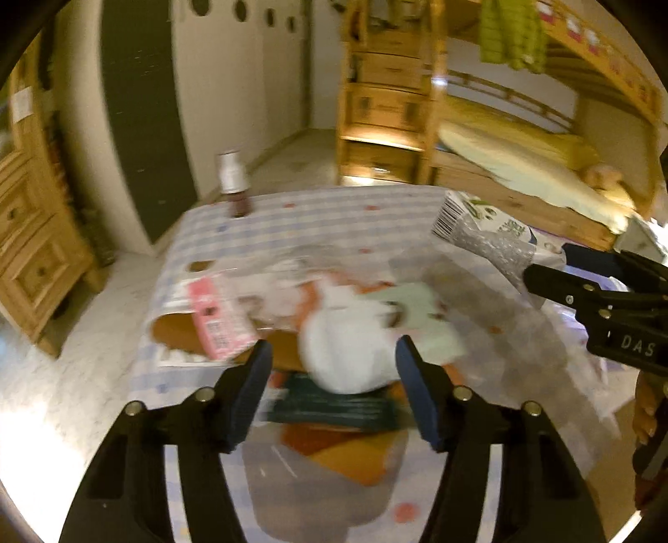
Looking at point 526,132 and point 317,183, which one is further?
point 526,132

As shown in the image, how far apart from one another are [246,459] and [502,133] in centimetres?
240.3

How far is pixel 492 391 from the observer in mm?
160

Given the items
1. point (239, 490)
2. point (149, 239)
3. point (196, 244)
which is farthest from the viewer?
point (149, 239)

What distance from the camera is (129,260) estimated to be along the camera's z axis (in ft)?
2.951

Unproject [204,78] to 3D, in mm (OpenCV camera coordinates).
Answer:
(-598, -951, 799)

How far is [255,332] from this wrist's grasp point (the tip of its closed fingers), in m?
0.064

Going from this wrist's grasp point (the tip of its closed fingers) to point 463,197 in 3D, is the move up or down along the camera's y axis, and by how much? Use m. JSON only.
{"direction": "up", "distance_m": 0.099}

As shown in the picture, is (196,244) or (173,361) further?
(196,244)

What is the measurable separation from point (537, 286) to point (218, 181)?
4.676ft

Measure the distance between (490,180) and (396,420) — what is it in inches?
52.83

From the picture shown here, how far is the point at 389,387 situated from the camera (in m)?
0.136

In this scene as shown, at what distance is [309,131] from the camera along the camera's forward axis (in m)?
2.253

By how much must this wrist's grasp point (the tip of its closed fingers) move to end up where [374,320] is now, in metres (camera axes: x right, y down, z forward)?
(0.025, -0.012, 0.020)

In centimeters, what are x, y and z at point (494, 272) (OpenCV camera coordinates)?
(18.8, -1.1, 25.7)

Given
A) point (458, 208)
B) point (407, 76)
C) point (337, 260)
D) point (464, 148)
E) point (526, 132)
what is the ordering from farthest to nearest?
point (526, 132)
point (407, 76)
point (464, 148)
point (337, 260)
point (458, 208)

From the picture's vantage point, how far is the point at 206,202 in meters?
1.159

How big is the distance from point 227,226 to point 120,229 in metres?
0.950

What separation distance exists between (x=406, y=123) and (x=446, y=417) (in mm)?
1620

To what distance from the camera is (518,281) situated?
138 mm

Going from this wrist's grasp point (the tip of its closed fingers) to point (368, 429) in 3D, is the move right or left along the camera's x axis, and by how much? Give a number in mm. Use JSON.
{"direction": "right", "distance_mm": 19}

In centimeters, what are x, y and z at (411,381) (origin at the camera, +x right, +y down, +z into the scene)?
(3.1, 4.0, 9.5)

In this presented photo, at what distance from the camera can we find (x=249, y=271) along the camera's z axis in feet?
0.771

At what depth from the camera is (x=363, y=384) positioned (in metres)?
0.138

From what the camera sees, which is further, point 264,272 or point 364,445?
point 264,272

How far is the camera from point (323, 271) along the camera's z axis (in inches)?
8.49

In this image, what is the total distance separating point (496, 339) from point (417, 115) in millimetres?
1510
